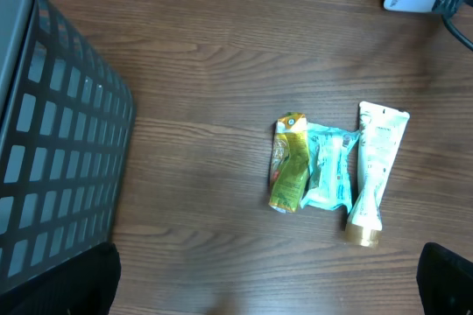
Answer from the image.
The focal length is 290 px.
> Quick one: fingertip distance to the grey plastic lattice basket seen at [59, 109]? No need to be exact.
9 in
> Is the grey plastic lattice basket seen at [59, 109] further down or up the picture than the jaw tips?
up
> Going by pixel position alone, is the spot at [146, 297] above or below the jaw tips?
below
